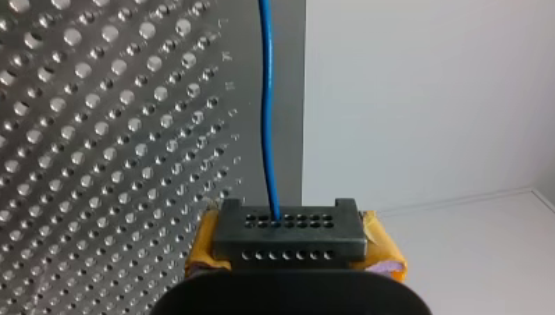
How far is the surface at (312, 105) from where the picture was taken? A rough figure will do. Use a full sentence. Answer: The z-distance from the camera to the surface at (312, 105) is 108 cm.
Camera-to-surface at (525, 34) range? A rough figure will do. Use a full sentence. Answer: From the viewpoint of this photo, the surface at (525, 34) is 109 cm away.
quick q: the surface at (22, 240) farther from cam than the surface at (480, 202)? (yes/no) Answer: no
